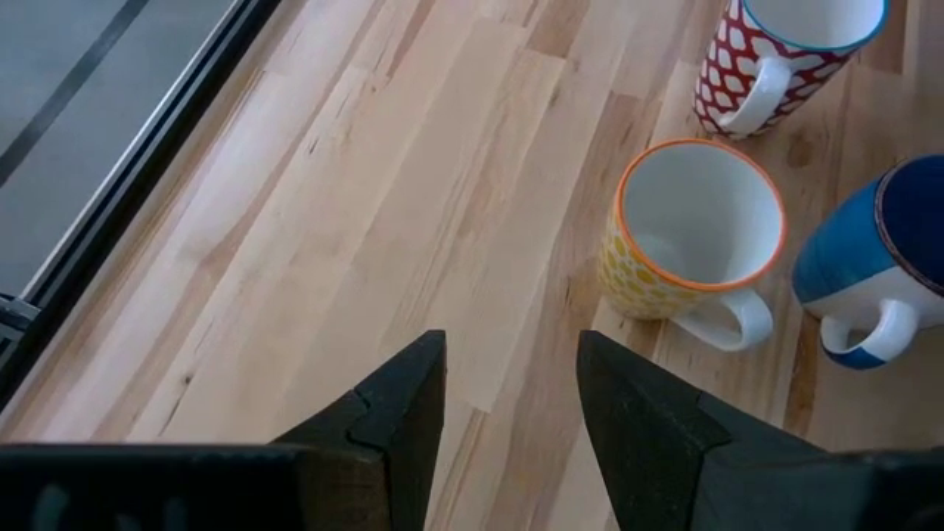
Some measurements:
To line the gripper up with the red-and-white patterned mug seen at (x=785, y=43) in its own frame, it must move 0.09 meters up.
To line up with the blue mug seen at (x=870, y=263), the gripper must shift right.
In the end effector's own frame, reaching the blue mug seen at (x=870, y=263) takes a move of 0.20 meters right, 0.03 meters down and 0.14 meters forward.
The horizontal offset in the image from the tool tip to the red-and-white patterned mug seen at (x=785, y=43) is 0.17 meters right.
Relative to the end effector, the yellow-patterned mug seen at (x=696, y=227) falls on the right.
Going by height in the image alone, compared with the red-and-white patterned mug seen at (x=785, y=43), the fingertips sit lower.
